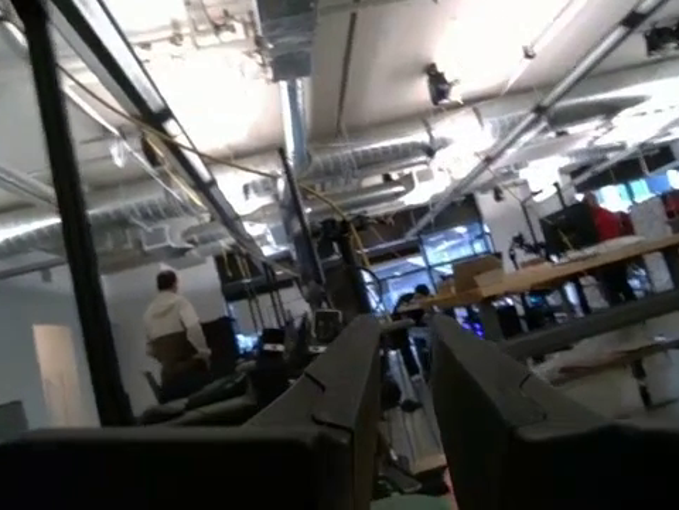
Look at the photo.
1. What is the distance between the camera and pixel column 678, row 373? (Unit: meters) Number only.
3.12
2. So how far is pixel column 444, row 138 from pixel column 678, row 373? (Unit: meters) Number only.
2.76
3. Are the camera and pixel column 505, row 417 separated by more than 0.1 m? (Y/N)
N
